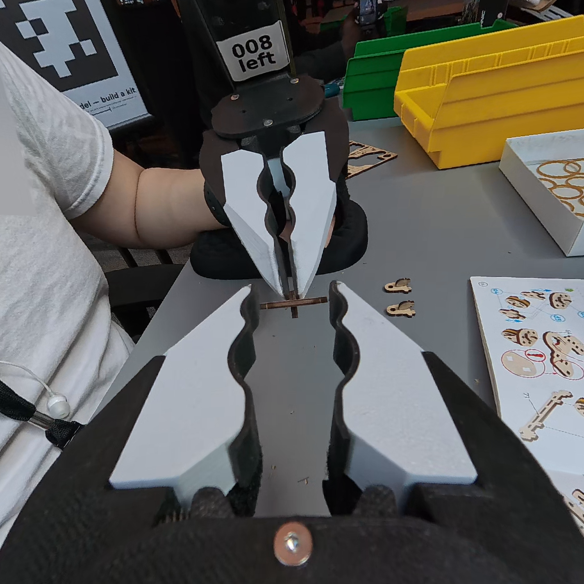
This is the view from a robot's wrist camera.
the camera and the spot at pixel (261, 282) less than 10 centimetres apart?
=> No.
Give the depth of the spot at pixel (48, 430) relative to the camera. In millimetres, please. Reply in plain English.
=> The spot at pixel (48, 430) appears at a camera distance of 224 millimetres.
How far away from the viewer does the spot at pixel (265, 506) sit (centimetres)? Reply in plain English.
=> From the viewpoint of this photo, the spot at pixel (265, 506) is 17 centimetres away.
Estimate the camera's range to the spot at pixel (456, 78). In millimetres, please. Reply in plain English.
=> From where the picture was taken, the spot at pixel (456, 78) is about 354 millimetres away.
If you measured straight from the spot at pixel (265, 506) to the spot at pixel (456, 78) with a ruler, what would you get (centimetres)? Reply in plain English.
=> The estimated distance from the spot at pixel (456, 78) to the spot at pixel (265, 506) is 42 centimetres.
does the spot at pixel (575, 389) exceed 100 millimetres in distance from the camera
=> Yes.
